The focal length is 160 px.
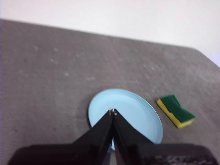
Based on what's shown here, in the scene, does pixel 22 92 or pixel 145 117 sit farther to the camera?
pixel 145 117

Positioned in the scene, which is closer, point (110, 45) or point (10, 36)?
point (10, 36)

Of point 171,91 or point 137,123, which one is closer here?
point 137,123

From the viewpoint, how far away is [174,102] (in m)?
0.482

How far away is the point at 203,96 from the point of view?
642 millimetres

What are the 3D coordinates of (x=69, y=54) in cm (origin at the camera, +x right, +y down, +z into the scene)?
(-15.9, -10.2, 57.3)

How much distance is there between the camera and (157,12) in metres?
0.807

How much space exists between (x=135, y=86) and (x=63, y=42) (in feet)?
1.110

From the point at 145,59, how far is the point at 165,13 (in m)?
0.295

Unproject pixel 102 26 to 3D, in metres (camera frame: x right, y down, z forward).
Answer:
(-0.051, -0.277, 0.767)

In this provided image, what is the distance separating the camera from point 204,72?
82.7cm

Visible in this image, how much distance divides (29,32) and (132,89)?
45.1 centimetres

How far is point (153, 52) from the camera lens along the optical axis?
81.6cm

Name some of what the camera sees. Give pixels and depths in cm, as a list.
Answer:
- plate (137, 113): 44.6 cm
- sponge (175, 110): 46.7 cm

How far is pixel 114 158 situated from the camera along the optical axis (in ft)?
1.096

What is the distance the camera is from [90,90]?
46.7 cm

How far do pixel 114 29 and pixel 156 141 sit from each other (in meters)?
0.594

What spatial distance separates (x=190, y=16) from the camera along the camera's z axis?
2.883ft
